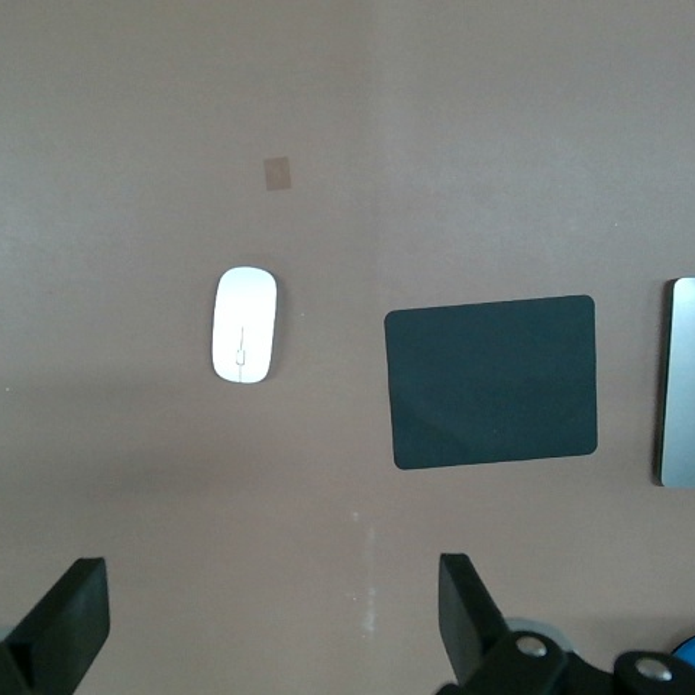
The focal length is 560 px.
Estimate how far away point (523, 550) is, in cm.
58.1
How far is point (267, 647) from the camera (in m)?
0.600
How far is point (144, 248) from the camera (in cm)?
54.0
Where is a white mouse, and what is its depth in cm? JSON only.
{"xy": [246, 290], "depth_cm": 53.8}
